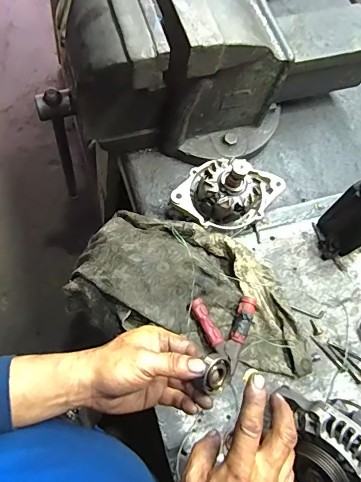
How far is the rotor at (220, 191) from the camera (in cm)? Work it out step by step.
Endpoints: (190, 169), (263, 217)
Physical size ≈ 13.5 cm
Size in the image = √((263 - 190)² + (217 - 169)²) = 87 px
Focal length ≈ 390 px
Distance from the camera = focal length × physical size / size in the image = 390 × 13.5 / 87 = 60.5 cm
